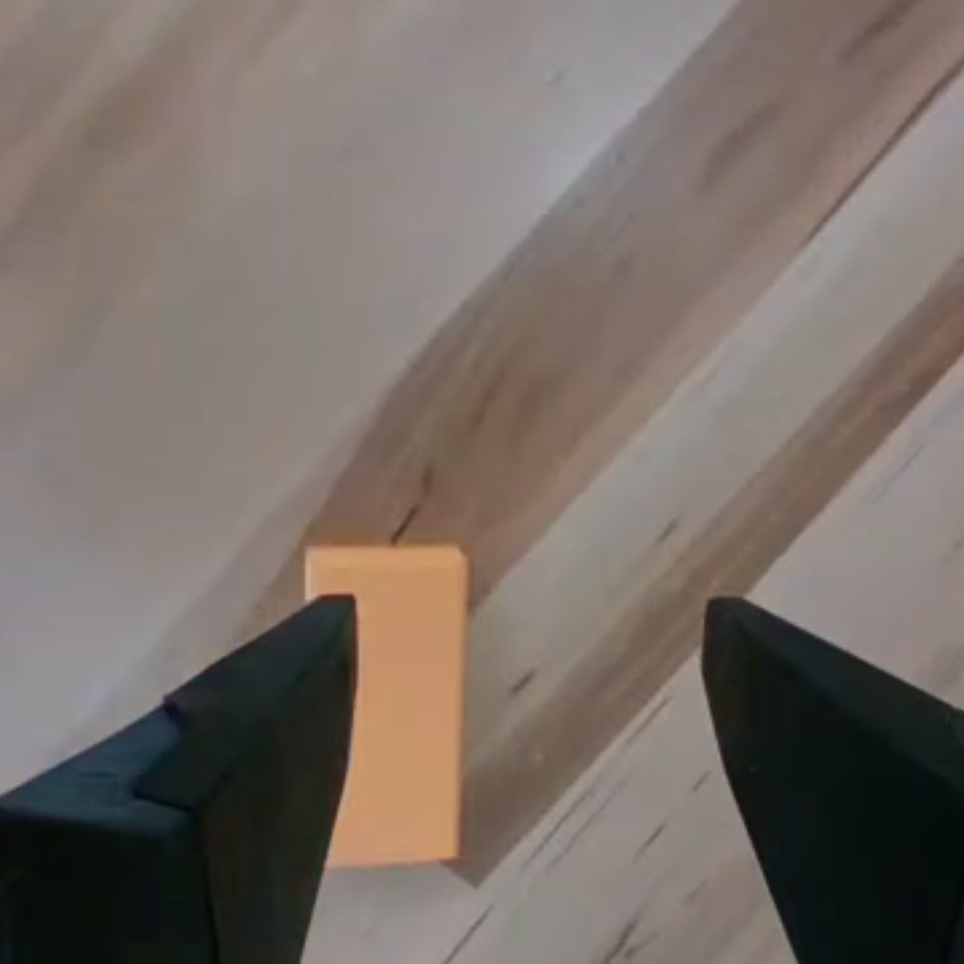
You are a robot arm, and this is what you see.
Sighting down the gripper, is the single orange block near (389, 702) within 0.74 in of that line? No
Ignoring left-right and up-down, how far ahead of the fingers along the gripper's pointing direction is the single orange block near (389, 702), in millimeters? 43
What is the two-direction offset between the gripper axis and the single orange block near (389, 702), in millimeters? left: 25; down: 38
